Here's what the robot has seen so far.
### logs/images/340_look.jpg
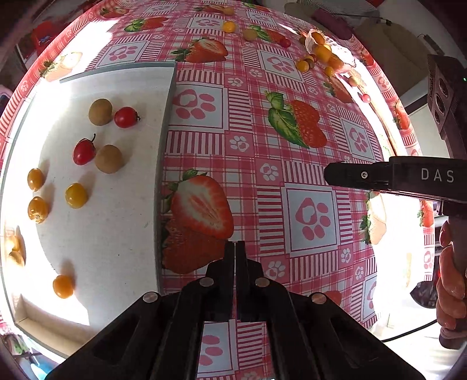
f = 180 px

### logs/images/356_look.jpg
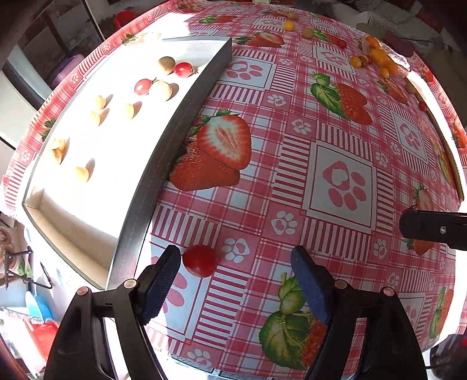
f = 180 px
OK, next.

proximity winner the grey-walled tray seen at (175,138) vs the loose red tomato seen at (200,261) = loose red tomato
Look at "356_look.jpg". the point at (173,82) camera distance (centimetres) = 17
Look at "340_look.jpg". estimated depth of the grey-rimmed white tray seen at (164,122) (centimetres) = 13
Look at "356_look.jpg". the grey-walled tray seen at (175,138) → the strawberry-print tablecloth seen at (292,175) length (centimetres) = 10
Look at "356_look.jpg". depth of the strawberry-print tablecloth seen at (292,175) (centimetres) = 14
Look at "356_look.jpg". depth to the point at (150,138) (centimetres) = 15
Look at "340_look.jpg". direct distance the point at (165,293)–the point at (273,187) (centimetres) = 14
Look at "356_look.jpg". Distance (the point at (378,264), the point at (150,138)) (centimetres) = 24
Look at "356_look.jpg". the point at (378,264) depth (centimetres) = 12
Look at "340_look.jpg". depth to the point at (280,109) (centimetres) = 20
